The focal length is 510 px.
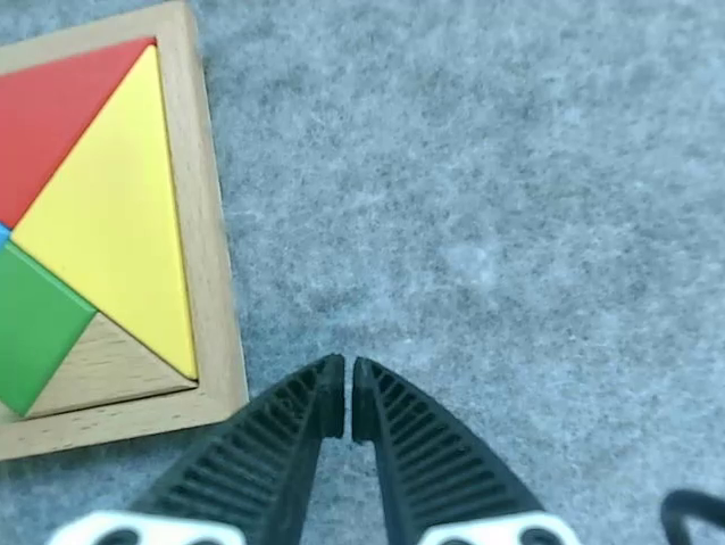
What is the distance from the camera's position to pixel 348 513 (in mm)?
134

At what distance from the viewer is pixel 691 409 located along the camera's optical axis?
0.414ft

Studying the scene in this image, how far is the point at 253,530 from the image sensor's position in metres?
0.079

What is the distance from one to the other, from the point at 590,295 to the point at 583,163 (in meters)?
0.036

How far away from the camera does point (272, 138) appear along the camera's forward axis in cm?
15.1

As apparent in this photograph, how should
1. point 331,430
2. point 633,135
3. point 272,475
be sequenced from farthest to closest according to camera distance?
1. point 633,135
2. point 331,430
3. point 272,475

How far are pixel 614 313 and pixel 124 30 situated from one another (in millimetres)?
158

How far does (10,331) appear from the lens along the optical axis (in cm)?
14.2

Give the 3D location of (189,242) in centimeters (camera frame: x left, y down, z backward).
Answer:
(4.7, -0.8, -14.0)

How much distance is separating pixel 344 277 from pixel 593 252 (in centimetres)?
6.7

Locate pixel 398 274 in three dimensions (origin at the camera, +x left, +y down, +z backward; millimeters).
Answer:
(-10, 1, -141)

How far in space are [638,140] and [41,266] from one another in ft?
0.544

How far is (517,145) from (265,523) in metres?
0.112

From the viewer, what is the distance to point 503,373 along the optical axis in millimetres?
133

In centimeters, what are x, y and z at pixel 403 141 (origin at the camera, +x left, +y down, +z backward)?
(-1.2, -3.7, -14.6)

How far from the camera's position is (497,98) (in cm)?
14.4

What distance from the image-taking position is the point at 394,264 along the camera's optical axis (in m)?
0.141

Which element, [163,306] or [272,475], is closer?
[272,475]

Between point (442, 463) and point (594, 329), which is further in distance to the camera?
point (594, 329)

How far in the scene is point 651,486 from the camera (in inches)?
4.92

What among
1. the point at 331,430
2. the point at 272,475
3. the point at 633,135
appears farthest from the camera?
the point at 633,135

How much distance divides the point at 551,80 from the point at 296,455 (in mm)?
119
